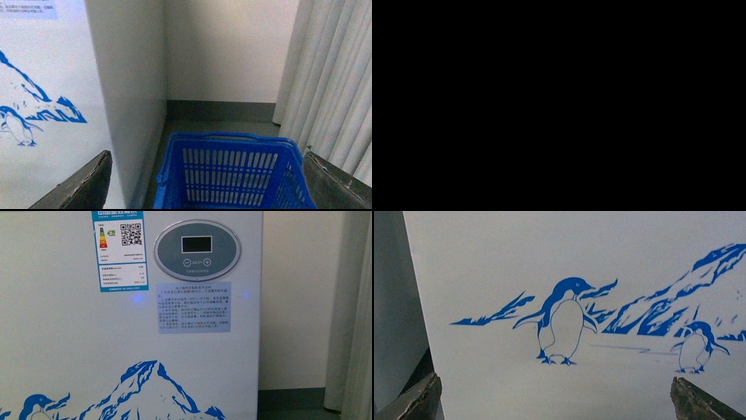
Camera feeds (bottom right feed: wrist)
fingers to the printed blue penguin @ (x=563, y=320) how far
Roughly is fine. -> Roughly 21 cm.
